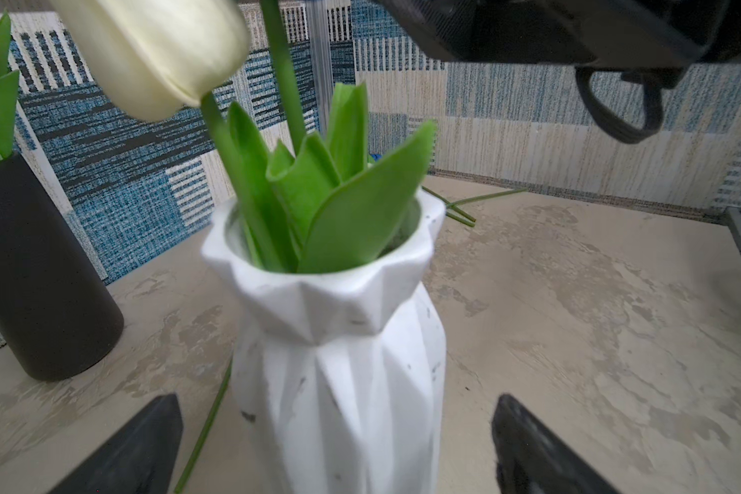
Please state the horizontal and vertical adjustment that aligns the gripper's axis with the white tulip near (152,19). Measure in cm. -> Left: 3.3 centimeters and up: 9.1 centimeters.
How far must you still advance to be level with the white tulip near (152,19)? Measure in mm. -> 12 millimeters.
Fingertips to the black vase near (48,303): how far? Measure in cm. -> 36.4 centimeters.
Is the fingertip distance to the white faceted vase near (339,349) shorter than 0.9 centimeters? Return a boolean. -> False
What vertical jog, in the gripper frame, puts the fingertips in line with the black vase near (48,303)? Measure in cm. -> Down: 12.7 centimeters.
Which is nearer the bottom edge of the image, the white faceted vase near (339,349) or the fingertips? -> The fingertips.
